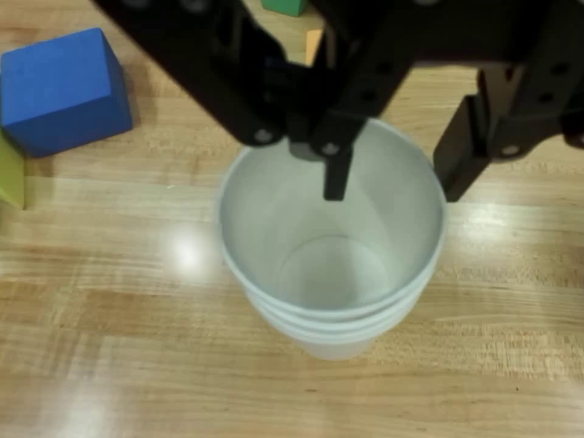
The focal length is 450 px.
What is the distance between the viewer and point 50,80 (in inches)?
11.55

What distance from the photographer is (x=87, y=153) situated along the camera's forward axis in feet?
1.020

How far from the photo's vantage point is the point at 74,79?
0.292 metres

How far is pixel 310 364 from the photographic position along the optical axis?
236 millimetres

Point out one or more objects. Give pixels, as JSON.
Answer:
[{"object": "top cup", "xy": [334, 274]}]

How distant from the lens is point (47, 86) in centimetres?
29.2
